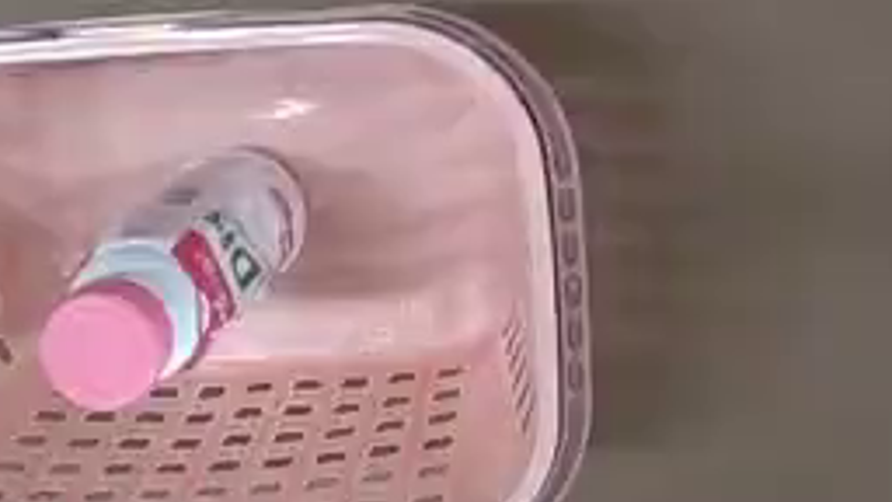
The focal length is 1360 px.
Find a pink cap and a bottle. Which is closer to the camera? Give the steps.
Pink cap: at (109, 336), depth ~ 43.3 cm
Bottle: at (193, 252), depth ~ 48.2 cm
Comparison: 43.3 < 48.2
Closer to the camera: pink cap
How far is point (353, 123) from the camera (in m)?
0.628
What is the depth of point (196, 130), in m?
0.627
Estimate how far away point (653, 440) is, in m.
0.650
